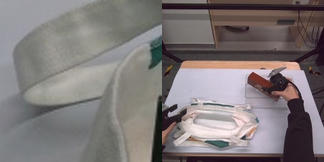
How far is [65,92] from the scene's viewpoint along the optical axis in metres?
0.203

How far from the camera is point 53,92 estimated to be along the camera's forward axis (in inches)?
7.84

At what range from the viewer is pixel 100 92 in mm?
212

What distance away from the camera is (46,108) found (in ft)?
0.669

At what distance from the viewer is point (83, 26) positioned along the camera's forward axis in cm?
15.3

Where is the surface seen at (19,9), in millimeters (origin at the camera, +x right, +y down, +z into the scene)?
(-47, -53, 271)

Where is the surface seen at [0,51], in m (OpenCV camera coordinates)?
(-0.052, -0.019, 0.234)

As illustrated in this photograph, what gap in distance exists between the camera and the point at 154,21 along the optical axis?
15.4 cm

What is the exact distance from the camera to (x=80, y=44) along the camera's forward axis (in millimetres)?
154

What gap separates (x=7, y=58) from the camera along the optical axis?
0.753ft

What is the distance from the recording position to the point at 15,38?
0.246 m

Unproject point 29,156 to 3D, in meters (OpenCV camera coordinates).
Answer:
(-0.026, 0.038, 0.180)
